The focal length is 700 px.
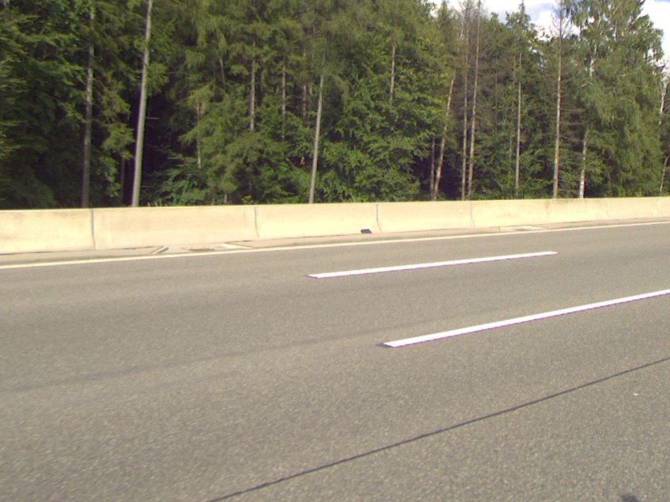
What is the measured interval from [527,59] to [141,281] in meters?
61.1

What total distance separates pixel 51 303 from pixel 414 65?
146ft

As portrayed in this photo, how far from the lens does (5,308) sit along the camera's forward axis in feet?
26.2

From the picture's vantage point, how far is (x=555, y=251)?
544 inches

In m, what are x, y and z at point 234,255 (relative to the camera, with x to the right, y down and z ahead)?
(-1.81, 0.06, 12.99)

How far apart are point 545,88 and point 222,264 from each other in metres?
55.3

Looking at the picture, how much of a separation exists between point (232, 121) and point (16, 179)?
12.6 metres

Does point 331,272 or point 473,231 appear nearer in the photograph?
point 331,272

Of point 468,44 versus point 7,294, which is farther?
point 468,44

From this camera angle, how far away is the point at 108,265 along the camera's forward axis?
456 inches

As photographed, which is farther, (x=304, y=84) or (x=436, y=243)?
(x=304, y=84)

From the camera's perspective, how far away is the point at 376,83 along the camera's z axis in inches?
1871

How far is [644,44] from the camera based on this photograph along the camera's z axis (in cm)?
6063

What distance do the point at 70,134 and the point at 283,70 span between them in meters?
14.8

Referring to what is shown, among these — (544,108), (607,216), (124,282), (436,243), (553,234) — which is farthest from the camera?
(544,108)

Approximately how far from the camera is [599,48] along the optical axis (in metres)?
61.7

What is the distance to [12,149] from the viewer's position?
39.9m

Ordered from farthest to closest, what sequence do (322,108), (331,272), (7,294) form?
(322,108), (331,272), (7,294)

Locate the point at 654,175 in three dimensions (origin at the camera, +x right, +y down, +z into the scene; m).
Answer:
(33.79, -7.57, 71.56)

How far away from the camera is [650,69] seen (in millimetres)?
70218

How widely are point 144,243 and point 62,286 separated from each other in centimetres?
462

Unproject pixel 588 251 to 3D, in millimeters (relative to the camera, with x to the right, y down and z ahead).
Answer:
(5140, 7, 13939)

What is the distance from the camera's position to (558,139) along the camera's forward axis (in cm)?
5924
